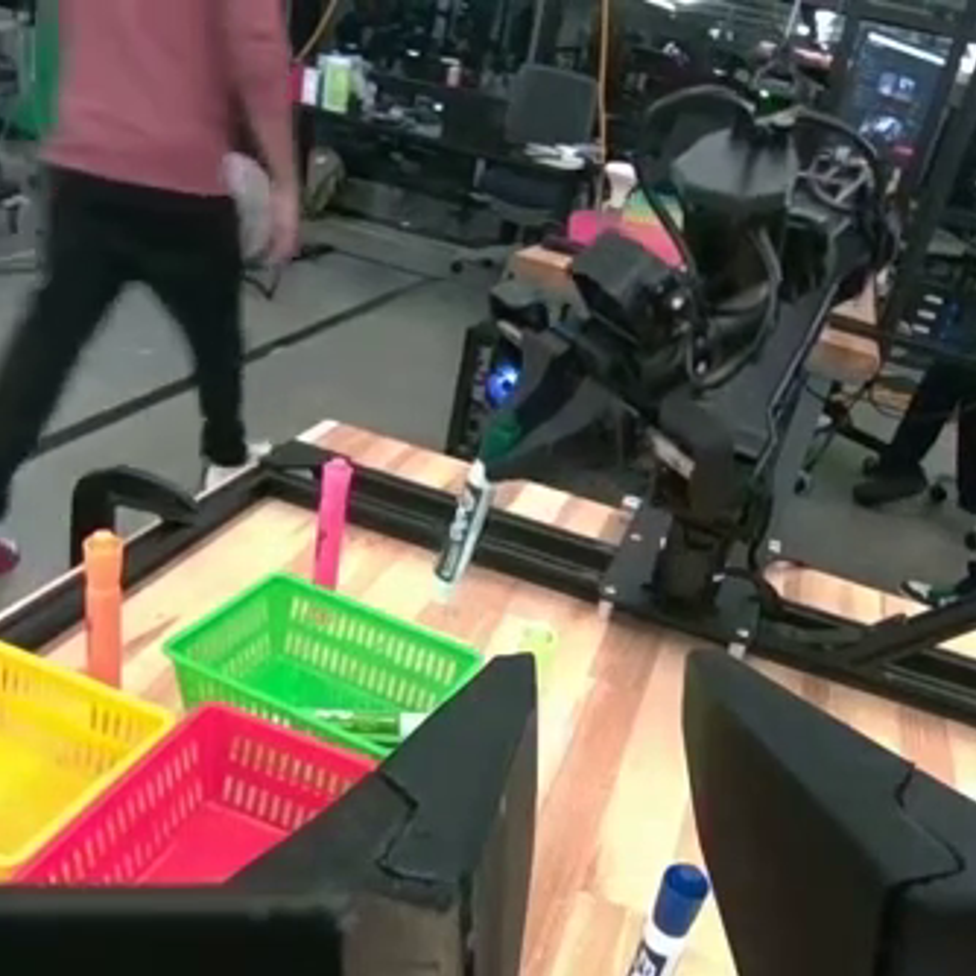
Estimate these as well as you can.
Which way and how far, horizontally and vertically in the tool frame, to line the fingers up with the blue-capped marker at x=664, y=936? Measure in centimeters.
4.0 centimeters to the right and 21.3 centimeters down

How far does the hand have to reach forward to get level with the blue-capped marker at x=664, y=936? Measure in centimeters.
19.2 centimeters

